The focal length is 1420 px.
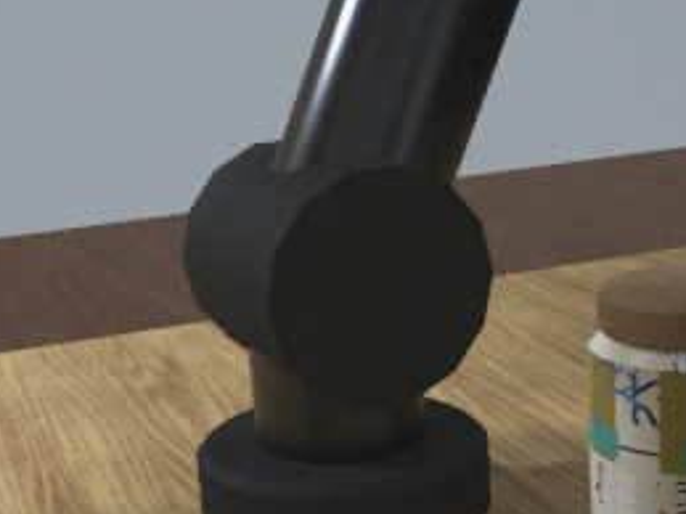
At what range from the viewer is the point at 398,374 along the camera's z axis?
54.1cm

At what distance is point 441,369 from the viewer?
1.797ft

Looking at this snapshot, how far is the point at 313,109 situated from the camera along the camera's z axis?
0.55 metres

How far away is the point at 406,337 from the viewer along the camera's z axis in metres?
0.54

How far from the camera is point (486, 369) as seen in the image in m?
0.79
